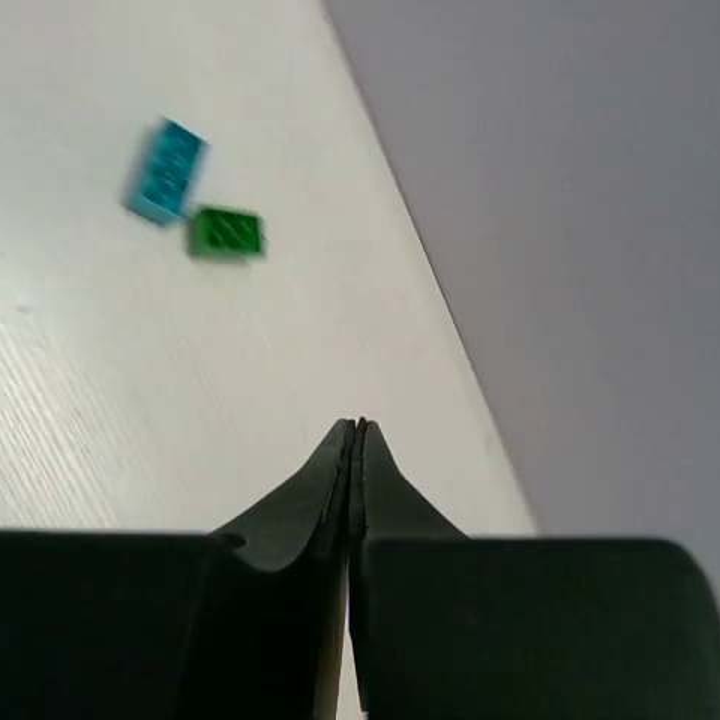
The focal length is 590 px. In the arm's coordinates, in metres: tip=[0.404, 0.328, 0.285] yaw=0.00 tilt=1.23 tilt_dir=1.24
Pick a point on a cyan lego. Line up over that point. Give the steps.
Cyan lego: at (165, 173)
Spot straight below the gripper: (61, 466)
Gap right in the image ≈ 0.034 m
Gap up in the image ≈ 0.189 m
Image right, in the arm's axes = (cos(yaw), sin(yaw)) = (cos(0.00), sin(0.00)) = (1.000, 0.000)
Image up, in the arm's axes = (-sin(yaw), cos(yaw)) = (0.000, 1.000)
Move = gap right × image right + gap up × image up = 0.034 × (1.000, 0.000) + 0.189 × (0.000, 1.000) = (0.034, 0.189) m
New position = tip + move = (0.404, 0.328) + (0.034, 0.189) = (0.438, 0.517) m
Length of the move = √(0.034² + 0.189²) = 0.192 m
Lined up already (within 0.02 m)? 0.192 ≥ 0.02, so no
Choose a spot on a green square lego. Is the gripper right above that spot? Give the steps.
Green square lego: at (222, 233)
Spot straight below the gripper: (61, 466)
Gap right in the image ≈ 0.079 m
Gap up in the image ≈ 0.162 m
Image right, in the arm's axes = (cos(yaw), sin(yaw)) = (cos(0.00), sin(0.00)) = (1.000, 0.000)
Image up, in the arm's axes = (-sin(yaw), cos(yaw)) = (0.000, 1.000)
Move = gap right × image right + gap up × image up = 0.079 × (1.000, 0.000) + 0.162 × (0.000, 1.000) = (0.079, 0.162) m
New position = tip + move = (0.404, 0.328) + (0.079, 0.162) = (0.483, 0.490) m
Length of the move = √(0.079² + 0.162²) = 0.180 m
Lined up (within 0.02 m)? 0.180 ≥ 0.02, so no
